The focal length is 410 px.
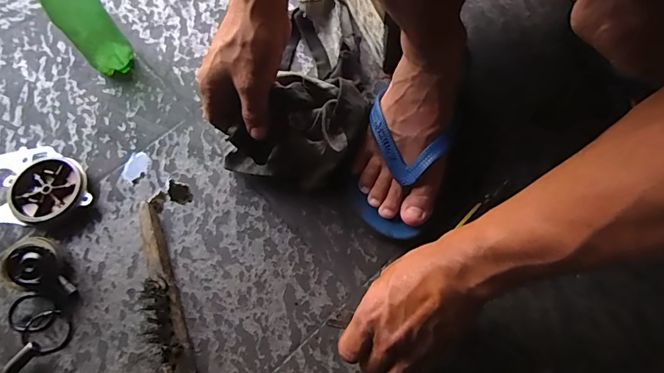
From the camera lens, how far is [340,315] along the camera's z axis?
41.8cm

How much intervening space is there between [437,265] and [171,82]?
0.411m

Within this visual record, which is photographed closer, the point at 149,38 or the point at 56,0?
the point at 56,0

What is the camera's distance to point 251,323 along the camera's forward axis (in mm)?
419

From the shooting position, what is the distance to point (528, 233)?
0.265 meters

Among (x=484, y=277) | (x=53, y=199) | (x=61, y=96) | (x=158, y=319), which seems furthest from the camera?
(x=61, y=96)

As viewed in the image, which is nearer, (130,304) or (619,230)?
(619,230)

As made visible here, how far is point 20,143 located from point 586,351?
67.5cm

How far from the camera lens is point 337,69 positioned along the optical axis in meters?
0.501

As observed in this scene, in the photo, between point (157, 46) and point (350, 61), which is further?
point (157, 46)

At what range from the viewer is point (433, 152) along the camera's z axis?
0.415 meters

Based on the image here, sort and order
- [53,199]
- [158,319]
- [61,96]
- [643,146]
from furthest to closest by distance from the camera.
1. [61,96]
2. [53,199]
3. [158,319]
4. [643,146]

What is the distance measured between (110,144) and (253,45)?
26.4cm

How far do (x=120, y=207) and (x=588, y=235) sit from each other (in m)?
0.458

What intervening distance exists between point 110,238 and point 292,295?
0.216 metres

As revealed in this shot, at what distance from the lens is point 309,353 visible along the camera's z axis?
1.333 feet

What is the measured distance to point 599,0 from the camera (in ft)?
1.540

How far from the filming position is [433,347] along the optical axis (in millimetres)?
335

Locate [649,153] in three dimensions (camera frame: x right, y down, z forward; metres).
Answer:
(0.158, -0.017, 0.204)

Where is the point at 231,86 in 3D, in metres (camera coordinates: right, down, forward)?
(-0.092, -0.092, 0.377)

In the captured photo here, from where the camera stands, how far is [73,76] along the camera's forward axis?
54.5 cm

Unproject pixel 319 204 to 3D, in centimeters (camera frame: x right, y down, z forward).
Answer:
(-1.4, 2.0, 46.2)

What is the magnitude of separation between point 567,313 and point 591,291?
0.033 meters
